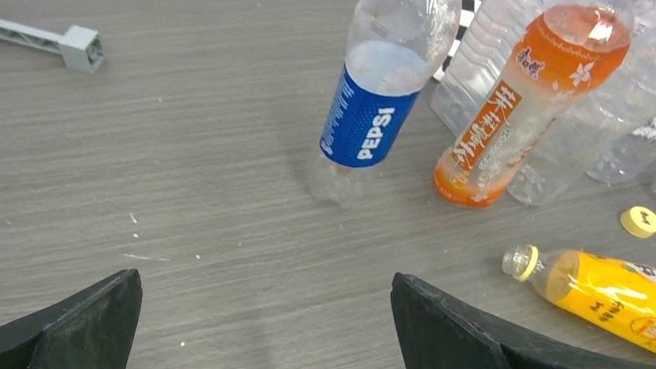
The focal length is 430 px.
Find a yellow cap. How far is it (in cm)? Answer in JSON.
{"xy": [639, 220], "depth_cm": 41.3}
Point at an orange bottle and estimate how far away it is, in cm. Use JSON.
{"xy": [569, 52], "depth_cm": 26.4}
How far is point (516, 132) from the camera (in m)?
0.319
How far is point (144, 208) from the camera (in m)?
0.374
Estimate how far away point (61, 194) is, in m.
0.373
